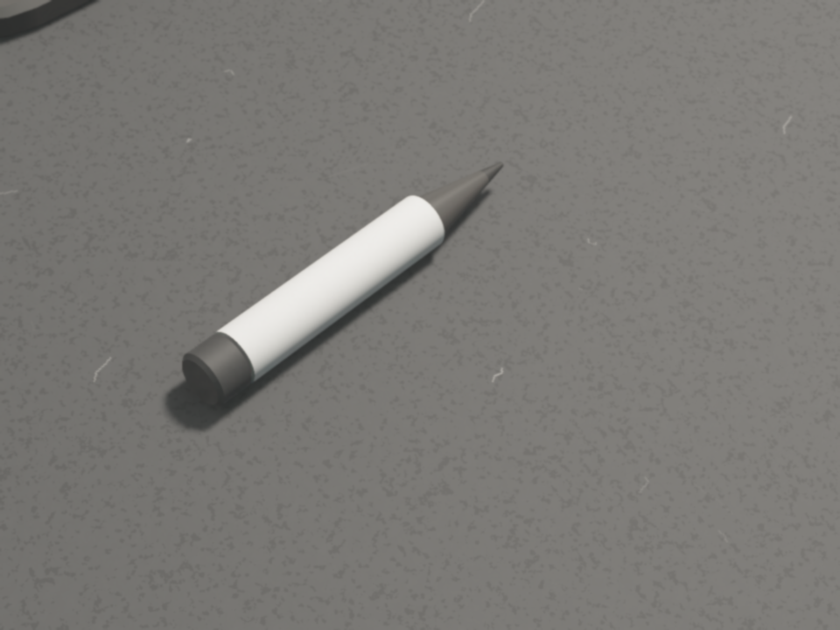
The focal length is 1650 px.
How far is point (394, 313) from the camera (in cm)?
37.9
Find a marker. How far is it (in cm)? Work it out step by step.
Position in the image: (326, 290)
Opposite edges: (330, 252), (363, 299)
Size in pixels = √((363 − 330)² + (299 − 252)²) = 57 px
True size ≈ 1.3 cm
Depth = focal length × true size / size in pixels = 1650 × 1.3 / 57 = 37.6 cm
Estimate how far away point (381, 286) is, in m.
0.38
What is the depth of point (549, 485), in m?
0.35
